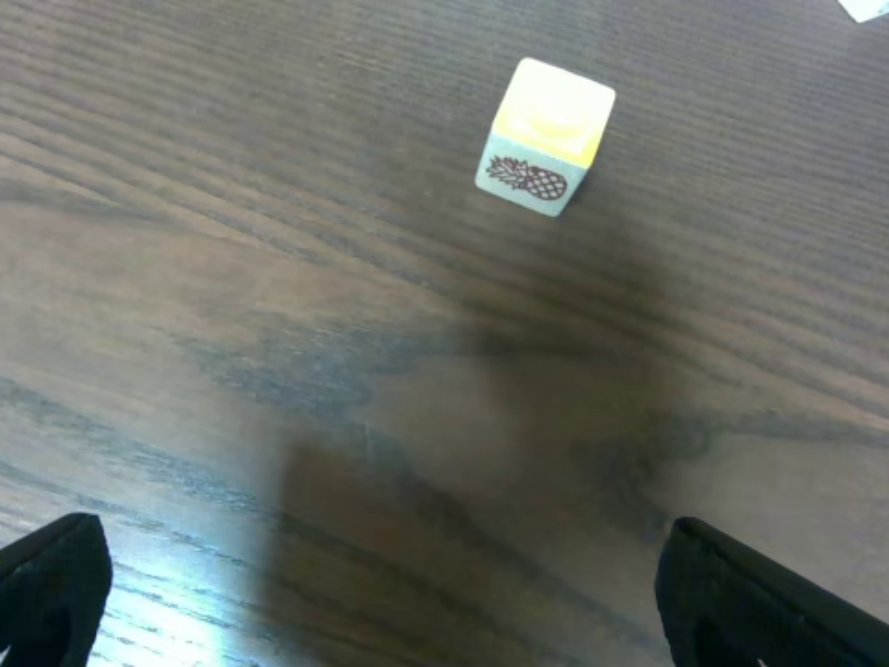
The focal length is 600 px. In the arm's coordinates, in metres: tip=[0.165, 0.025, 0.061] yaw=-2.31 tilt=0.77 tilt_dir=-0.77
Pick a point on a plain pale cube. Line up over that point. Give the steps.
Plain pale cube: at (556, 104)
Where the gripper would land: (365, 540)
Offset right in the image ~ 0.051 m
Offset up in the image ~ 0.118 m
Image right, in the arm's axes = (cos(yaw), sin(yaw)) = (cos(-2.31), sin(-2.31)) = (-0.674, -0.739)
Image up, in the arm's axes = (-sin(yaw), cos(yaw)) = (0.739, -0.674)
Move = offset right * image right + offset up * image up = 0.051 * (-0.674, -0.739) + 0.118 * (0.739, -0.674) = (0.053, -0.117) m
Target = tip + move = (0.165, 0.025) + (0.053, -0.117) = (0.218, -0.092) m
Length of the move = sqrt(0.053**2 + (-0.117)**2) = 0.128 m
Lined up before moving (within 0.02 m)? 0.128 >= 0.02, so no
